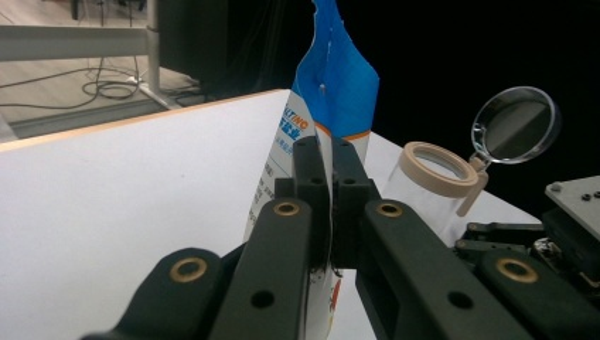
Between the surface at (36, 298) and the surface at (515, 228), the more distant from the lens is the surface at (515, 228).
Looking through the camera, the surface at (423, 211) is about 32 cm away.
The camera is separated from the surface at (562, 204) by 21 cm.
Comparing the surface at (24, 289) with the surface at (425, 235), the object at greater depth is the surface at (24, 289).
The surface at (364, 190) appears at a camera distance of 9 cm.
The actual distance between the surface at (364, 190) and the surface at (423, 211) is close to 26 cm.
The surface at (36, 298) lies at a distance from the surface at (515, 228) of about 36 cm.
